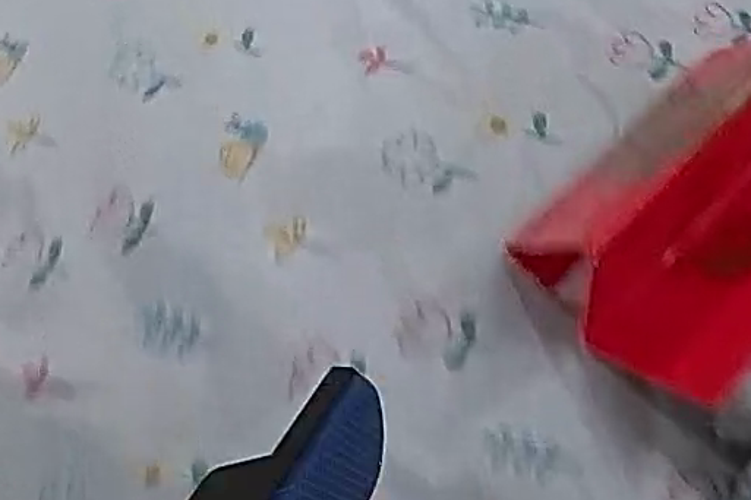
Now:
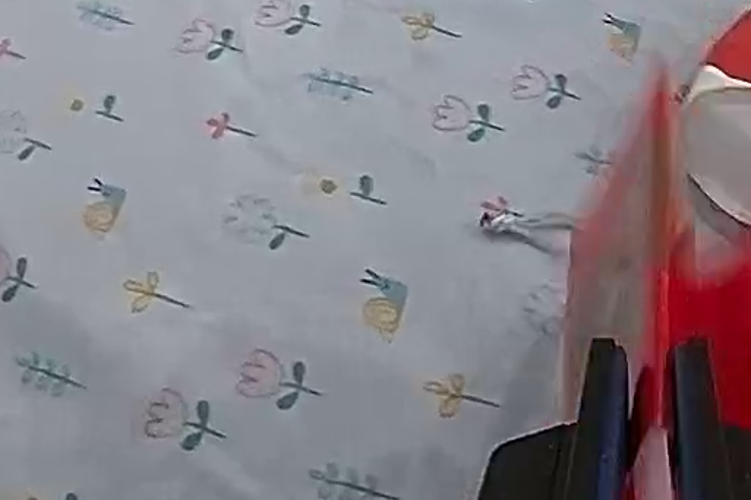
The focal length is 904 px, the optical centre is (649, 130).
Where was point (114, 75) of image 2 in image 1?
[254, 7]
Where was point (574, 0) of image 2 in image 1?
out of view
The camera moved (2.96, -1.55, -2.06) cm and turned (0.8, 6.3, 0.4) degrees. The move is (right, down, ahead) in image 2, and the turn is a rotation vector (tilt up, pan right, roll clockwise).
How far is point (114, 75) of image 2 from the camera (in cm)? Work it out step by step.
Match in image 1: (254, 7)
Lens distortion: too large to triangulate
Estimated depth: about 27.2 cm
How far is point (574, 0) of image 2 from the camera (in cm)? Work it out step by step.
Match in image 1: out of view, so can't triangulate
Estimated depth: about 34.2 cm
